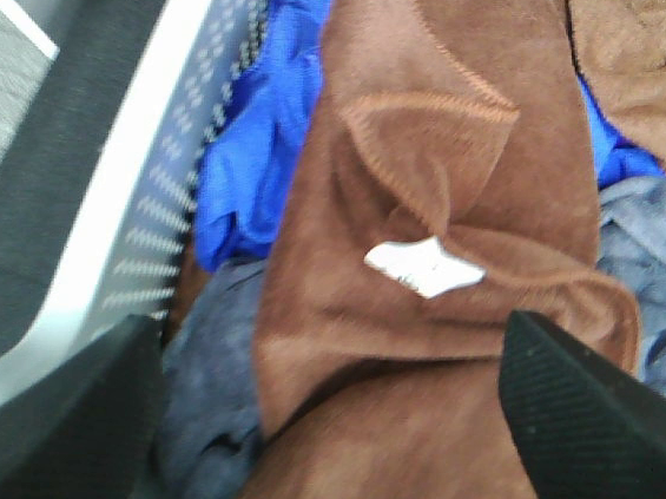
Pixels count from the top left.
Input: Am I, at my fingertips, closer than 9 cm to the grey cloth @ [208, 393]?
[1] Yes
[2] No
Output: [2]
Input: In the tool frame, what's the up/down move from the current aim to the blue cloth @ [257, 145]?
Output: up by 0.5 cm
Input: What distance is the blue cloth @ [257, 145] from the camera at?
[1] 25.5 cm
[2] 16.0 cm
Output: [1]
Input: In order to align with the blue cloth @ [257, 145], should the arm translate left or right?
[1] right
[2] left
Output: [2]
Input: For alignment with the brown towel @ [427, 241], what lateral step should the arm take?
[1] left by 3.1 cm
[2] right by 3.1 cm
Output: [2]
